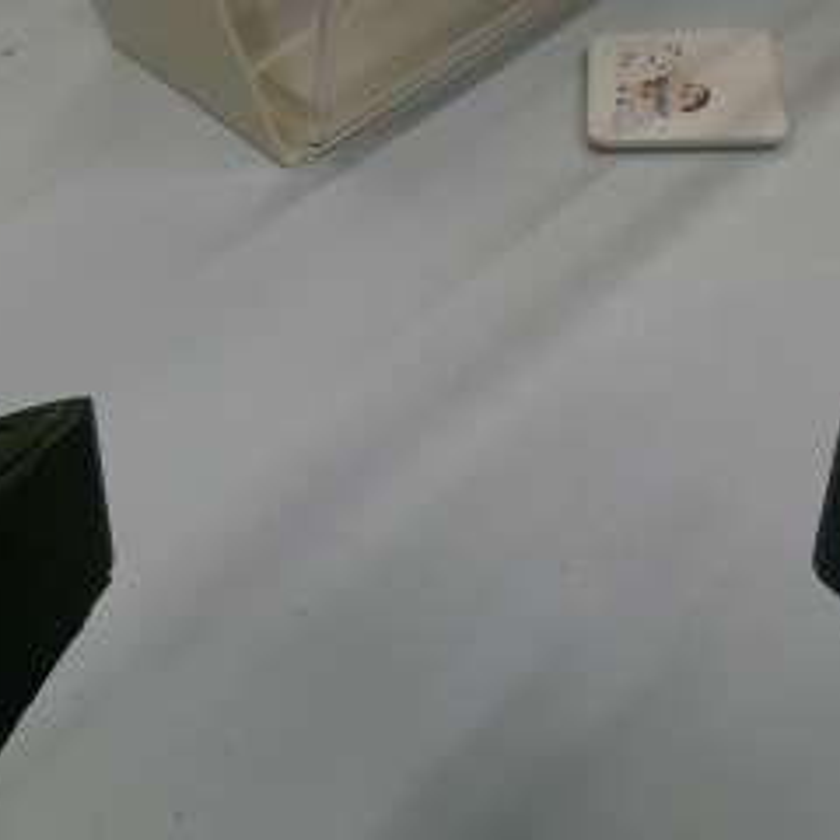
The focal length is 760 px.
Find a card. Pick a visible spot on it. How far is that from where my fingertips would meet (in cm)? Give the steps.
Where the fingertips would meet: pixel (474, 434), depth: about 11.2 cm
Card: pixel (680, 85), depth: about 24.1 cm
Forward = object depth - fingertip depth = 24.1 - 11.2 = 12.9 cm
Right of the fingertips: about 7.7 cm
Down from the fingertips: about -10.9 cm
Total distance = sqrt(forward^2 + right^2 + down^2) = sqrt(12.9^2 + 7.7^2 + (-10.9)^2) = 18.6 cm
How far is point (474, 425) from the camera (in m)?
0.188
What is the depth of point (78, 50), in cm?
31.1
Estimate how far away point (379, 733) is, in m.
0.152
